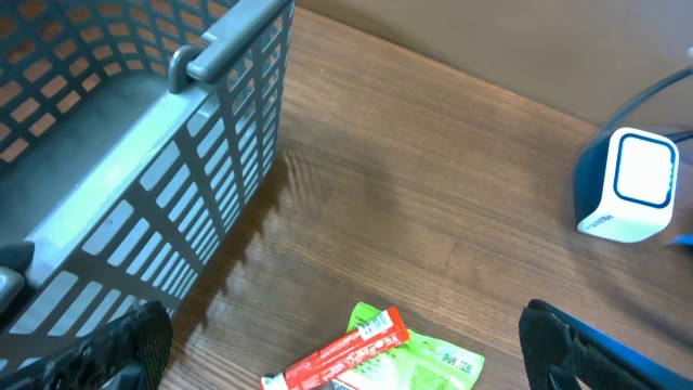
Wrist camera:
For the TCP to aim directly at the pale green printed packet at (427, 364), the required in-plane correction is 77 millimetres to the right and 223 millimetres down.
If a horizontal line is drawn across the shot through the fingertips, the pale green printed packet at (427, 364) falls below it.
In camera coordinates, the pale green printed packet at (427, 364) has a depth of 338 millimetres.
